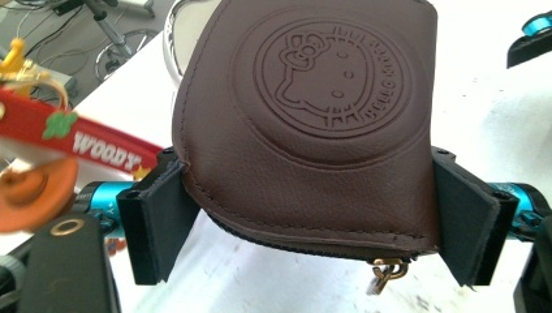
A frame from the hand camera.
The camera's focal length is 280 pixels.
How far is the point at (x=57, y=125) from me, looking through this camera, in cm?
Maybe 11.9 centimetres.

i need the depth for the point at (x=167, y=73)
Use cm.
About 34.2 centimetres from the camera.

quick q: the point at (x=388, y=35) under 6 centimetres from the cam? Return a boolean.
False

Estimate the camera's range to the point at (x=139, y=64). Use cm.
Close to 35.9 centimetres.

